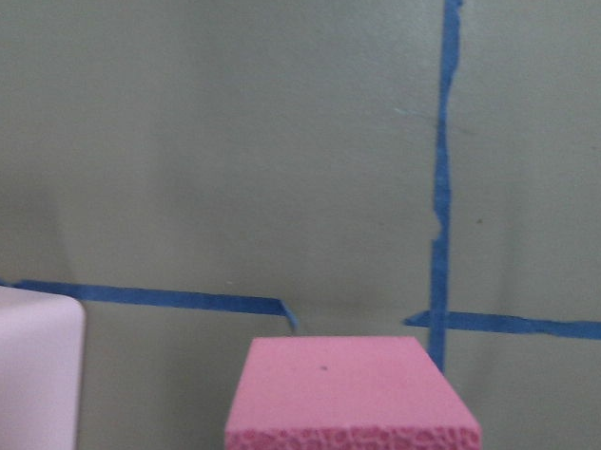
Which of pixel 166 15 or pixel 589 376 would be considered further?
pixel 166 15

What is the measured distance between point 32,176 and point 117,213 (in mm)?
61

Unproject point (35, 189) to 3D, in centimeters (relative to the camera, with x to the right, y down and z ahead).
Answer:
(-16.8, -2.3, 27.8)

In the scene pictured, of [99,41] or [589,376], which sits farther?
[99,41]

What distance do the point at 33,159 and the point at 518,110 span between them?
0.295 m

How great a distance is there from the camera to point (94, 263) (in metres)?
0.274

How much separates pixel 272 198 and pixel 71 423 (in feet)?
0.593

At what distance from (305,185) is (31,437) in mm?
193

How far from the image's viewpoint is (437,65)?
25.2 centimetres

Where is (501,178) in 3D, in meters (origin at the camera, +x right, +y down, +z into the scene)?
(0.114, -0.026, 0.248)

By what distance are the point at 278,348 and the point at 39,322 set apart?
0.138m

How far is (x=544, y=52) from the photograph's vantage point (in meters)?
0.246

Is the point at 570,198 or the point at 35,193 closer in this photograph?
the point at 570,198

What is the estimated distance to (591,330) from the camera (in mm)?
244

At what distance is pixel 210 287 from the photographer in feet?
0.876

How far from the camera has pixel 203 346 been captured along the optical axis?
268 millimetres

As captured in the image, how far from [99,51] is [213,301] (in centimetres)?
17.1

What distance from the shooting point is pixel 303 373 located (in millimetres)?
146

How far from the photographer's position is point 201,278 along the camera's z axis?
0.268m

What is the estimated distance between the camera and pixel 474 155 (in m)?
0.250

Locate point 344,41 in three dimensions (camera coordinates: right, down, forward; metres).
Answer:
(0.026, -0.108, 0.257)
